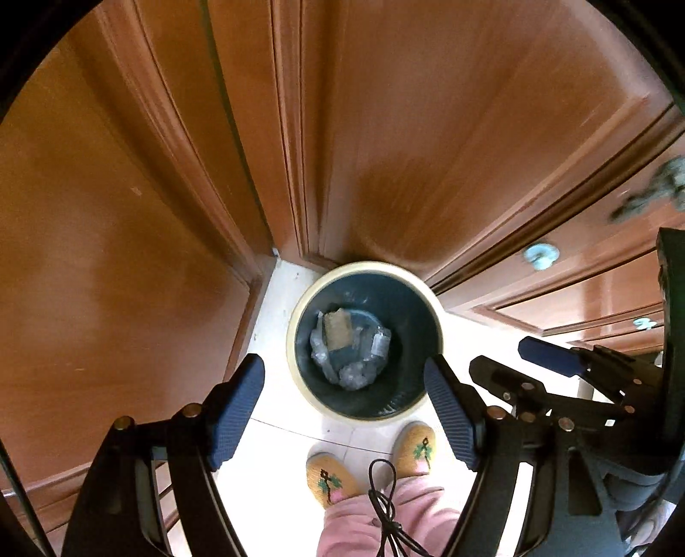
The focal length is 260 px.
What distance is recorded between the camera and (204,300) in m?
0.284

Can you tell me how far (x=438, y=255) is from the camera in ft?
1.107

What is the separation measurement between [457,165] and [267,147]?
176 millimetres

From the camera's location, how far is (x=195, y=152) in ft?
0.541

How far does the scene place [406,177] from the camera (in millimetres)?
221

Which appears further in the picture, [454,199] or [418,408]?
[418,408]

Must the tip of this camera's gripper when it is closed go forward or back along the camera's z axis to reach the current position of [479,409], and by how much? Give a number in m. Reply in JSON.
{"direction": "back", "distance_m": 0.058}

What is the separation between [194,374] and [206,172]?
0.242 m

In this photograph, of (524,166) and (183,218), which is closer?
(524,166)

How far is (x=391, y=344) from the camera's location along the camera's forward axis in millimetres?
589

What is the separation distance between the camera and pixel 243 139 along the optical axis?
0.214 metres

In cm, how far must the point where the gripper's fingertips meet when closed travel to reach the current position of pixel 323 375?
44.5

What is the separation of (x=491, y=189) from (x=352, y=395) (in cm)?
43.8

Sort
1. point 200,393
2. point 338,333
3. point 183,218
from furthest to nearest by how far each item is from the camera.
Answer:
point 338,333 → point 200,393 → point 183,218

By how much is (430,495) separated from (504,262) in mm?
453

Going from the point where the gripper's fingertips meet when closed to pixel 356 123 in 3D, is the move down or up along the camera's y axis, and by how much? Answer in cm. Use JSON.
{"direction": "up", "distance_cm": 16.5}

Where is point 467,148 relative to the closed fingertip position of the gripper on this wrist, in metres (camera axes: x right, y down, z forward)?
(0.096, -0.142, 0.031)

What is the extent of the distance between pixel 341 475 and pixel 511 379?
531mm

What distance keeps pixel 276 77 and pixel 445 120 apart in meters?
0.125

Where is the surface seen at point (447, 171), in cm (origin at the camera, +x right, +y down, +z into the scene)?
(9.0, -10.0, 19.3)

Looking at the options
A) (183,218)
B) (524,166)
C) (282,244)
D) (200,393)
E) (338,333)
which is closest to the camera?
(524,166)

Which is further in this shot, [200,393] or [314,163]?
[200,393]

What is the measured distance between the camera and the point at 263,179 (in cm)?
28.1

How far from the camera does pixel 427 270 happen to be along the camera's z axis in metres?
0.391

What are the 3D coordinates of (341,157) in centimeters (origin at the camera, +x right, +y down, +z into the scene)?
(0.0, -12.2, 22.0)

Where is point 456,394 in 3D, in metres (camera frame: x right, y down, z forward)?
(0.040, 0.037, 0.081)

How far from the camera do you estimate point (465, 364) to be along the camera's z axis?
0.615m
